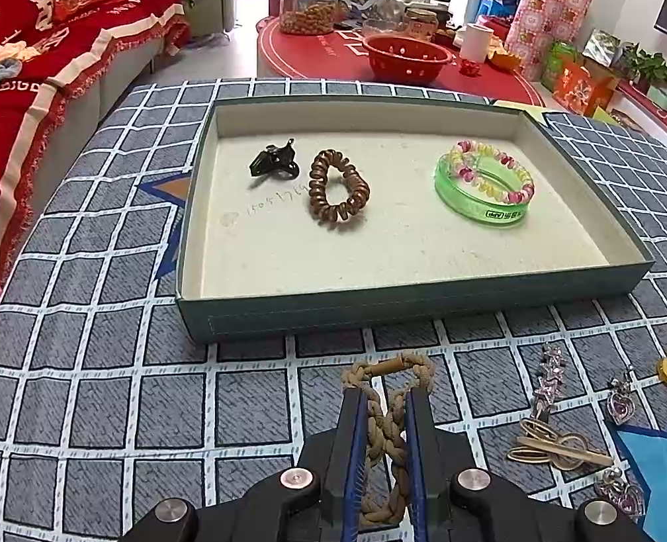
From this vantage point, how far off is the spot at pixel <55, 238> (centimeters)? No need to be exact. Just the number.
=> 24
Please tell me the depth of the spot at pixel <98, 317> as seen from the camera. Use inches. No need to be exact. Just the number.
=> 8
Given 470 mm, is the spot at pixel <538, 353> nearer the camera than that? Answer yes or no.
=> yes
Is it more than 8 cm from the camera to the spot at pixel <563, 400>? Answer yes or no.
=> yes
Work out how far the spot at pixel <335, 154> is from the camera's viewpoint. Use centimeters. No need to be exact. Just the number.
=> 28
